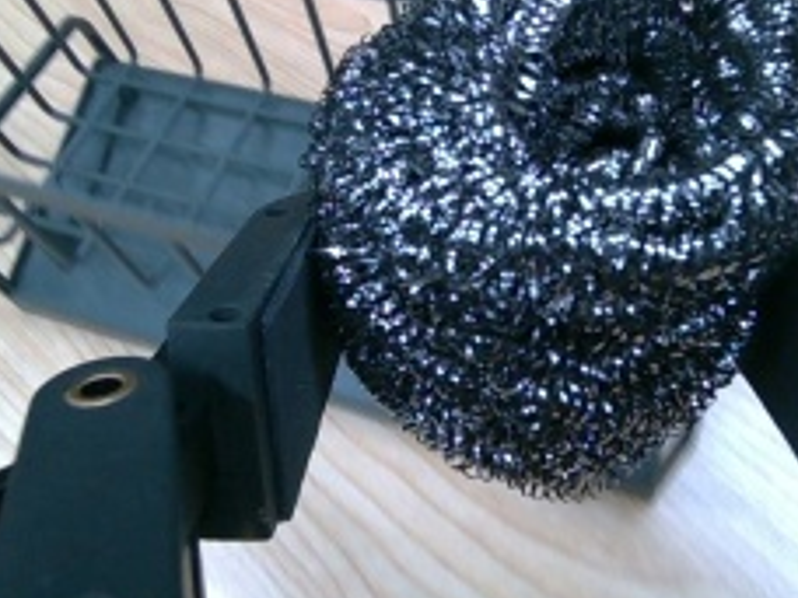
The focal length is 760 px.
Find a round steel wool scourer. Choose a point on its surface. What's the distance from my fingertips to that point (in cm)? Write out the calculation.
Where the fingertips would meet: at (538, 267), depth: about 11.2 cm
Round steel wool scourer: at (575, 162), depth: about 7.3 cm
Forward = object depth - fingertip depth = 7.3 - 11.2 = -3.9 cm
Right of the fingertips: about 0.1 cm
Down from the fingertips: about -1.2 cm
Distance = sqrt(forward^2 + right^2 + down^2) = sqrt((-3.9)^2 + 0.1^2 + (-1.2)^2) = 4.1 cm
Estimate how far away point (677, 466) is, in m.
0.229
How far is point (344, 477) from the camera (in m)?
0.235
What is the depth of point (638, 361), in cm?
7.3
